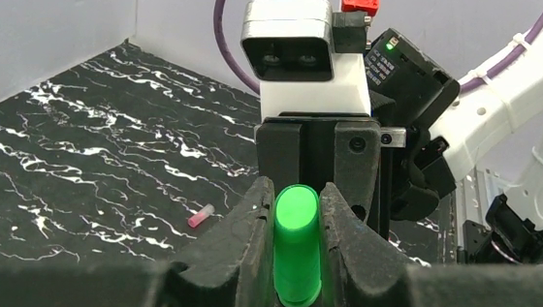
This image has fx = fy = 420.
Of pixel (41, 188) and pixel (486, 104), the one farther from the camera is pixel (41, 188).
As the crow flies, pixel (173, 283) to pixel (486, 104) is 342 mm.
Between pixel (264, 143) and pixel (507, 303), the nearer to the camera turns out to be pixel (507, 303).
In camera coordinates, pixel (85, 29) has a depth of 789 mm.
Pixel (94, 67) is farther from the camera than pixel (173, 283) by 761 mm.
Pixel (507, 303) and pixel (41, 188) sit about 605 mm from each other.
